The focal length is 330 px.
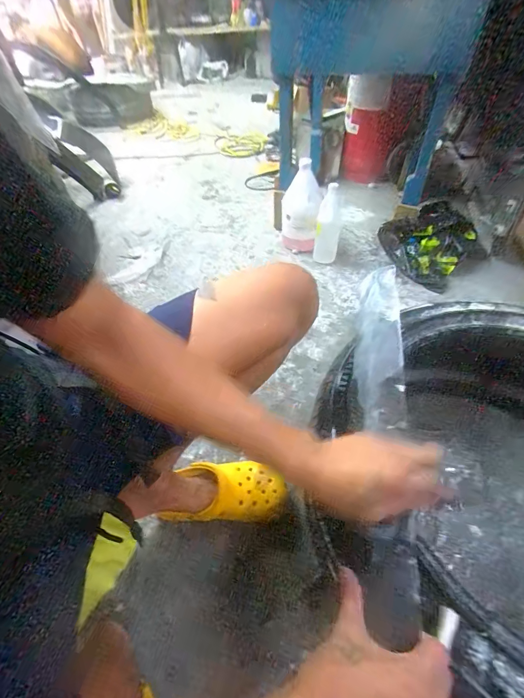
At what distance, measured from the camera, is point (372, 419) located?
0.434 meters

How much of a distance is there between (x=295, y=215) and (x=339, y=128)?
31.29 inches

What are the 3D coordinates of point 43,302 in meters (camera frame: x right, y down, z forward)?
(-0.181, -0.039, 0.274)

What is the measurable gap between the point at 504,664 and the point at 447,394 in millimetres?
477

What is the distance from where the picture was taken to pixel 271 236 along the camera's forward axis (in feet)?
4.743

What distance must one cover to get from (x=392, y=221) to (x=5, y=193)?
1277mm

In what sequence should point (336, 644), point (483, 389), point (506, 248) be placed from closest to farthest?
point (336, 644)
point (483, 389)
point (506, 248)

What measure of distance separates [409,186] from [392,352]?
4.607ft

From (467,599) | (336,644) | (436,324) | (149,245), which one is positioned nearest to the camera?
(336,644)

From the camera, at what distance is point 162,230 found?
150.2 centimetres

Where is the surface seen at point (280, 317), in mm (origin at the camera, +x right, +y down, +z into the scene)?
(26, -43, 457)

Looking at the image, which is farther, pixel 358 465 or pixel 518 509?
pixel 518 509

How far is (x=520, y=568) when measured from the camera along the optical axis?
57.7cm

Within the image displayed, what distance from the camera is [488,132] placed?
1812 mm

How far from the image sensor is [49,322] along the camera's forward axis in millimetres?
278

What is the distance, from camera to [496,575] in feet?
1.848

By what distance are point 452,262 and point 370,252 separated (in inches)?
11.22

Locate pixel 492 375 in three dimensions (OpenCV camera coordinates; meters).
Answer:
(0.485, 0.055, 0.692)

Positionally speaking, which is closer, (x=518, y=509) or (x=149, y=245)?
(x=518, y=509)

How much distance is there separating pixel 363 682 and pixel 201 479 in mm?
429

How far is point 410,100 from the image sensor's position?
129.6 cm

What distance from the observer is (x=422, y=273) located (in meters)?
1.176

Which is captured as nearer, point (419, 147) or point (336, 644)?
point (336, 644)
